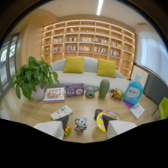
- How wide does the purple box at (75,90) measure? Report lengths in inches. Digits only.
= 5.8
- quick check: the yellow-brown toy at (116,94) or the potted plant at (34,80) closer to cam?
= potted plant
